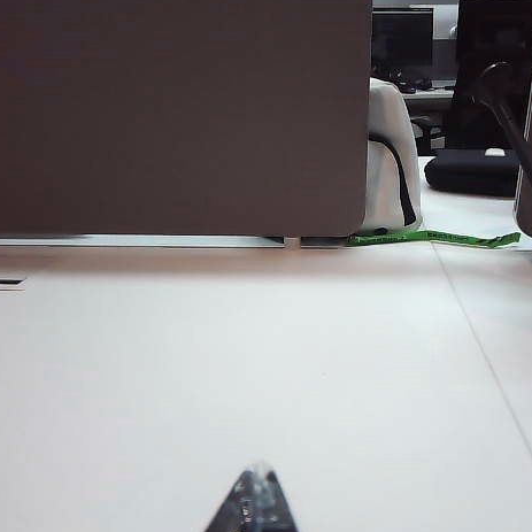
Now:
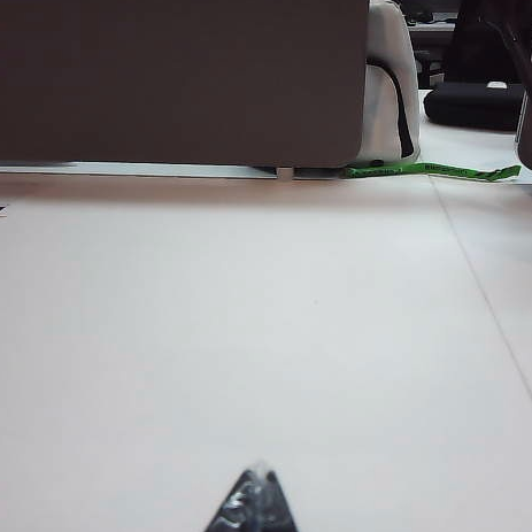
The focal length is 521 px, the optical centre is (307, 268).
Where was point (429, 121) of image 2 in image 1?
[430, 188]
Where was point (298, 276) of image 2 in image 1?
[305, 346]
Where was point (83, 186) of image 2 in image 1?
[98, 258]
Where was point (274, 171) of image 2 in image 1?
[281, 241]
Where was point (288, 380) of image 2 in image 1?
[297, 456]
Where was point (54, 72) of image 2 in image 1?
[75, 153]
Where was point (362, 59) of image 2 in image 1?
[363, 136]
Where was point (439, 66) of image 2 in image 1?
[439, 130]
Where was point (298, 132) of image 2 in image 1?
[304, 204]
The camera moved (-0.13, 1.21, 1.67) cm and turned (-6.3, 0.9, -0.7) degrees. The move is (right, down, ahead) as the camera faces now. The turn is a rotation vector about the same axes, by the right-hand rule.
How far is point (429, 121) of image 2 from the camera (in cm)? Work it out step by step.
Match in image 1: (430, 188)
Lens distortion: small
Without the rotation = (430, 188) rotated by (6.3, -0.9, 0.7) degrees = (425, 130)
Parallax in y = 130 − 121 = 9 px, too small to triangulate
Depth ≈ 104.0 cm
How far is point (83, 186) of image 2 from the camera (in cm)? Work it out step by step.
Match in image 1: (98, 258)
Lens distortion: small
Without the rotation = (98, 258) rotated by (6.3, -0.9, 0.7) degrees = (87, 197)
Parallax in y = 197 − 186 = 11 px
Pixels from centre = 197 − 268 = -71 px
Depth = (focal length × move down − pixels from centre × move ahead) ÷ parallax = (521 × 1.21 − (-71) × 1.67) ÷ 11 = (630.41 − (-118.57)) ÷ 11 = 748.98 ÷ 11 = 68.1 cm
